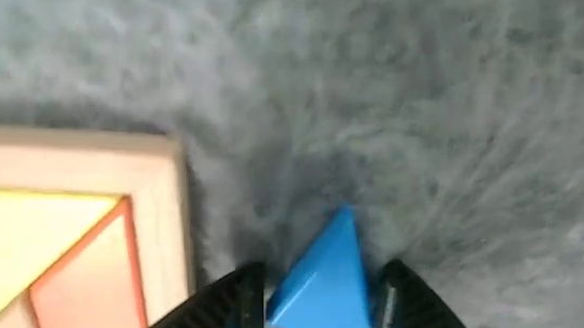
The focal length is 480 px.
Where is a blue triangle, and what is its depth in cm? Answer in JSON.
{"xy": [324, 294], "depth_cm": 10.6}
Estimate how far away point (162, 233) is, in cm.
9.8
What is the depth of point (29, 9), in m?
0.079
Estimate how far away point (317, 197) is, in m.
0.098
